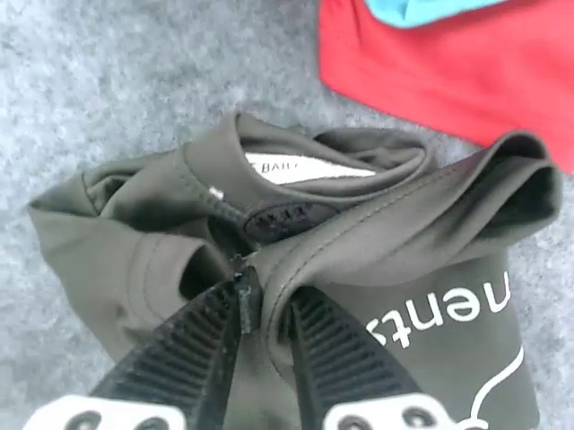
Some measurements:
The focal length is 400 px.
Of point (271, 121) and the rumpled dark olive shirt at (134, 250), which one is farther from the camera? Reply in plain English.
That's point (271, 121).
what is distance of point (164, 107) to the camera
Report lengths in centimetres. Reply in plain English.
Approximately 14.6 centimeters.
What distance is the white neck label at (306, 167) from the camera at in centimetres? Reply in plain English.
Estimated at 12.4 centimeters.
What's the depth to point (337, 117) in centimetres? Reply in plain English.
It's roughly 15.2 centimeters from the lens.
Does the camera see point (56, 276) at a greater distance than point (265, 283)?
yep
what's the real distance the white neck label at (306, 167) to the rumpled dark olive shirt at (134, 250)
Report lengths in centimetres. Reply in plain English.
5.8 centimeters
